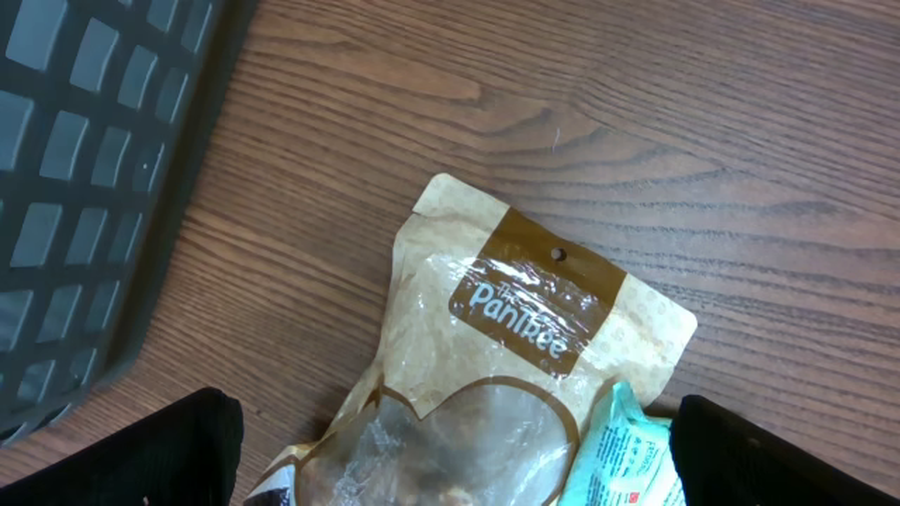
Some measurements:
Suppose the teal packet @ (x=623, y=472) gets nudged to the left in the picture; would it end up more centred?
yes
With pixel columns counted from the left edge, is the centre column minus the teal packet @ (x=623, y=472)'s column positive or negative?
negative
